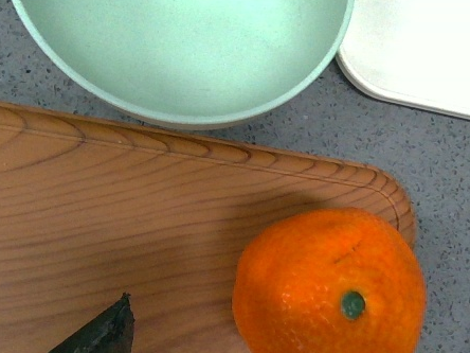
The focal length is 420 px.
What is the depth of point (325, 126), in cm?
22.6
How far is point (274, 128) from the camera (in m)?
0.221
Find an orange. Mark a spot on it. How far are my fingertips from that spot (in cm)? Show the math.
Where the fingertips would meet: at (309, 317), depth ≈ 10.2 cm
Orange: at (329, 301), depth ≈ 13.5 cm
Forward = object depth − fingertip depth = 13.5 − 10.2 = 3.3 cm
Right of the fingertips ≈ 1.0 cm
Down from the fingertips ≈ 0.1 cm
Distance = √(forward² + right² + down²) = √(3.3² + 1.0² + 0.1²) = 3.4 cm
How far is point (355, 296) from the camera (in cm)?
13.6
